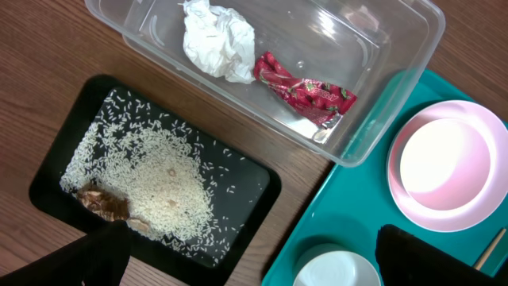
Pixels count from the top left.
- fingertips to the black tray @ (246, 206), forward component along the tool axis only in centimetres?
- 21.7 cm
- Sideways, where's the black tray @ (246, 206) compared to the fingertips in centimetres?
- left: 1.1 cm
- Estimate how much forward motion is left before the fingertips draw level with the brown food scrap @ (103, 203). Answer in centimetres.
- 19.0 cm
- What distance lies between the red wrapper @ (320, 99) and the tips of the gripper in centimetres?
- 24.4 cm
